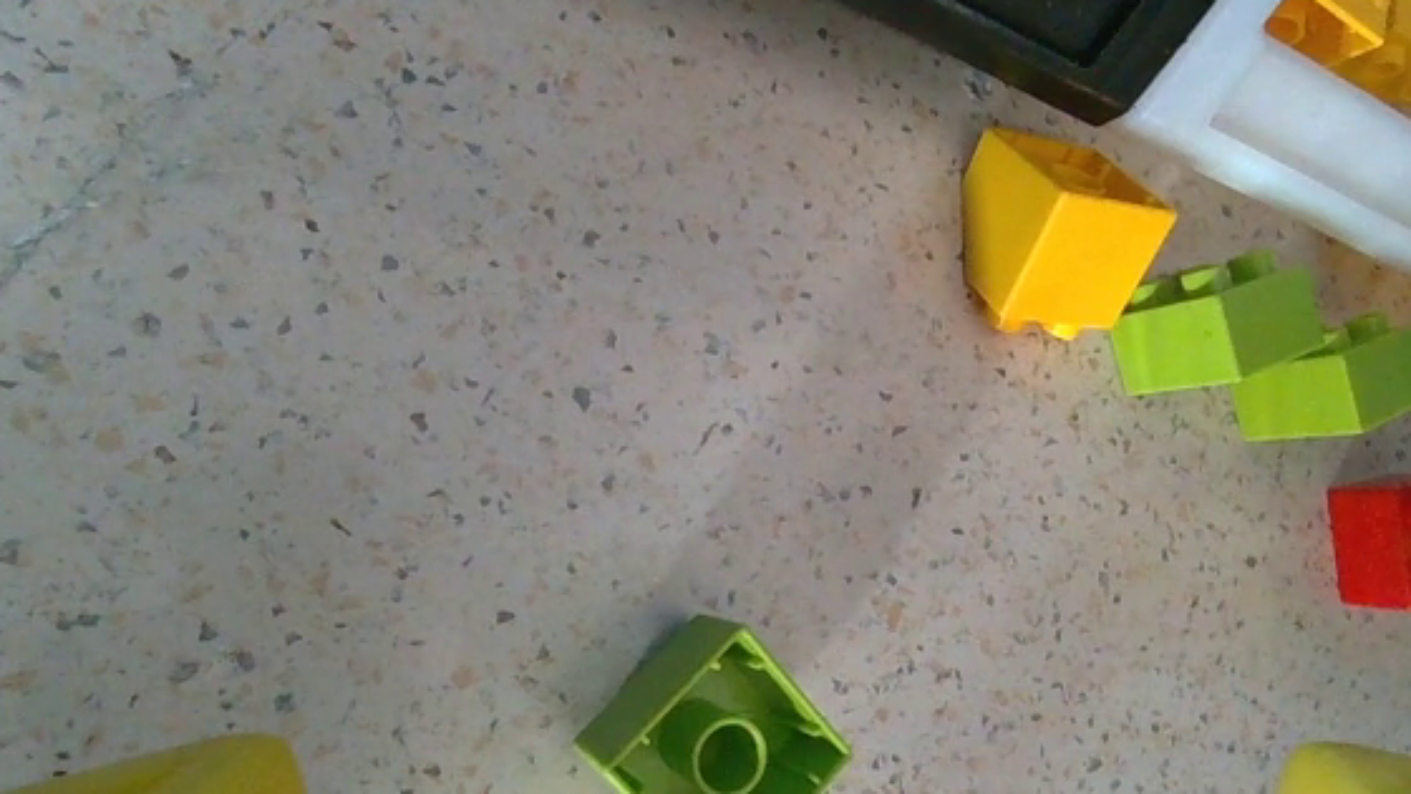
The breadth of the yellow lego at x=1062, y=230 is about 4 cm.
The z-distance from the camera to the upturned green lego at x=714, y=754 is 17 cm.
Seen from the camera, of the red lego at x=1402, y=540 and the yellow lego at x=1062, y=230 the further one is the red lego.
